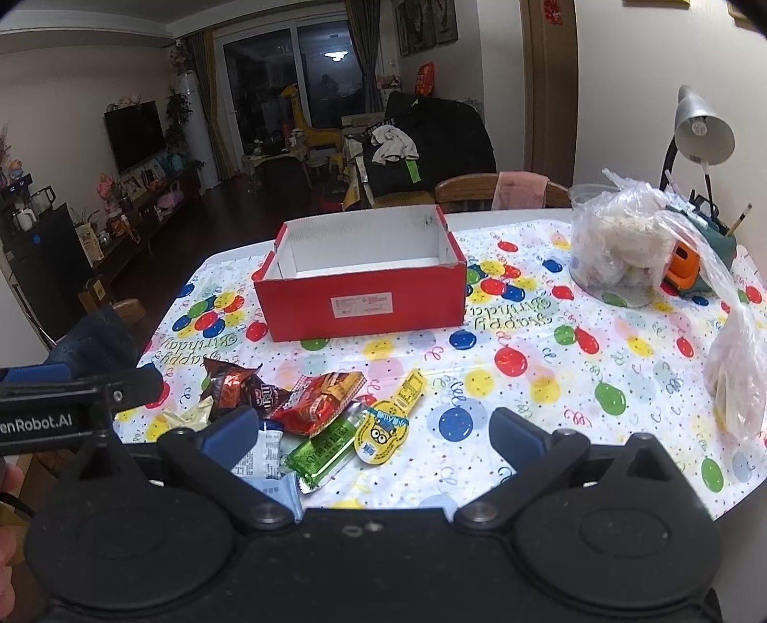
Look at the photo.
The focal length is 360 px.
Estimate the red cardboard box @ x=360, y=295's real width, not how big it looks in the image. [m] 0.275
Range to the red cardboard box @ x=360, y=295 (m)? 0.463
